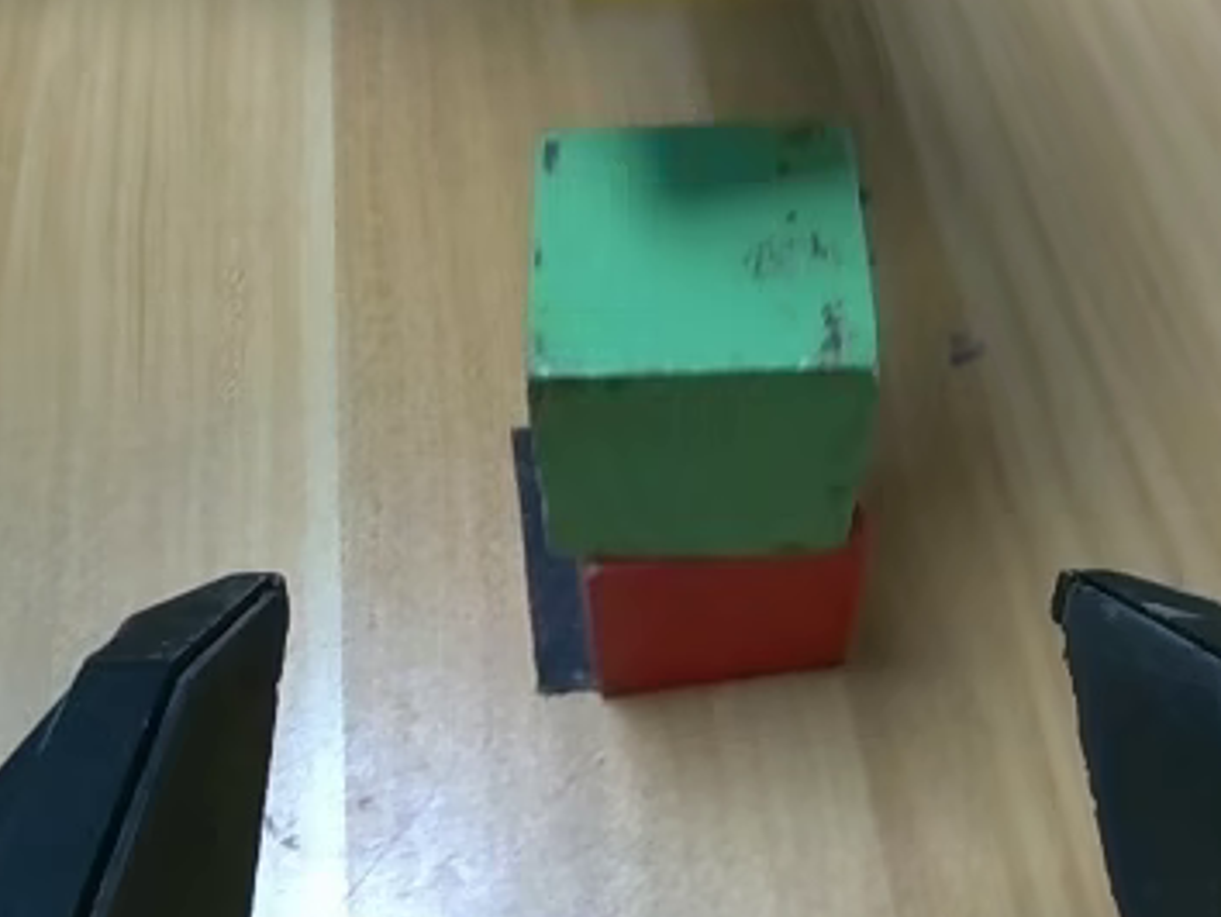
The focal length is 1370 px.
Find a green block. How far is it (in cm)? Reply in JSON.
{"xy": [705, 311], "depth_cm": 15.4}
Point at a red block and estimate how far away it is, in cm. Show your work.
Location: (674, 622)
Endpoints: (591, 635), (859, 588)
Apparent size = √((859 - 591)² + (635 - 588)²) = 272 px
True size ≈ 3.9 cm
Distance from the camera = focal length · true size / apparent size = 1370 · 3.9 / 272 = 19.6 cm
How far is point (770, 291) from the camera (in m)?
0.155
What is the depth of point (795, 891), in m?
0.196
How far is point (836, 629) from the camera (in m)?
0.203
